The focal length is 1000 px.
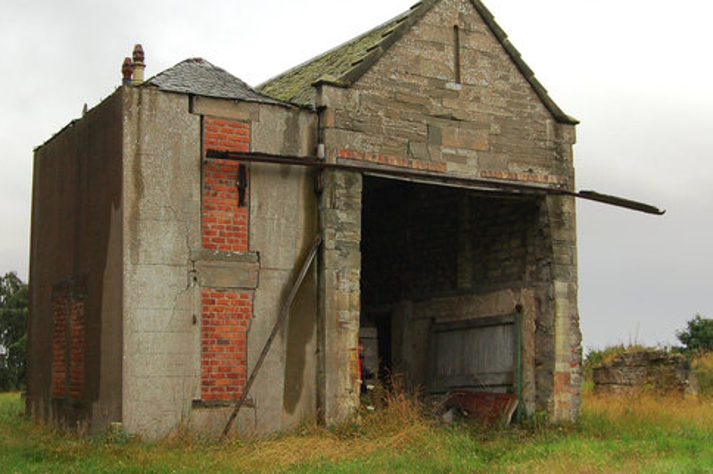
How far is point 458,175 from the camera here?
55.4ft

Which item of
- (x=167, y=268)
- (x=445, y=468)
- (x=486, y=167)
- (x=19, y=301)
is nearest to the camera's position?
(x=445, y=468)

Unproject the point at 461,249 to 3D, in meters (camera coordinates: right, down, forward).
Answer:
(2.07, 0.24, 19.64)

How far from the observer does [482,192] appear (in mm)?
17738

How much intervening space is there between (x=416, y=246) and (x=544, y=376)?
4.32 meters

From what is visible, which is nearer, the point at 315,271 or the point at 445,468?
the point at 445,468

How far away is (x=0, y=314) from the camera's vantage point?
2030 inches

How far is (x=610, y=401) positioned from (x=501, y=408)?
4108mm

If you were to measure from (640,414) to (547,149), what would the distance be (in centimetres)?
500

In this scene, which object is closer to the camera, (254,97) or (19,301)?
(254,97)

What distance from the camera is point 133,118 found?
14548 mm

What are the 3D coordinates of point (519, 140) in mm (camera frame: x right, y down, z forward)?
(2921, -1737, 17934)

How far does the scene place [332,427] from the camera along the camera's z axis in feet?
49.5

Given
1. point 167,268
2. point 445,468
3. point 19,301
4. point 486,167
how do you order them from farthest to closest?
point 19,301, point 486,167, point 167,268, point 445,468

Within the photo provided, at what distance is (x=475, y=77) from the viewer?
17545mm

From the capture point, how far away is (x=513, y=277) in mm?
18700

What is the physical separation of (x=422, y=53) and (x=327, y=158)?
2.79 meters

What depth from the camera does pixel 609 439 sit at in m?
16.1

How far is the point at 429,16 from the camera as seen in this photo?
17.2 meters

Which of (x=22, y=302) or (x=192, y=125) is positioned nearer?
(x=192, y=125)

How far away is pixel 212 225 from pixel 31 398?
6.01m

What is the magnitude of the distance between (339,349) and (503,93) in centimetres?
571

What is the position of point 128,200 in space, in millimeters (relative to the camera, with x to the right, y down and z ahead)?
(-3314, -527, 14390)
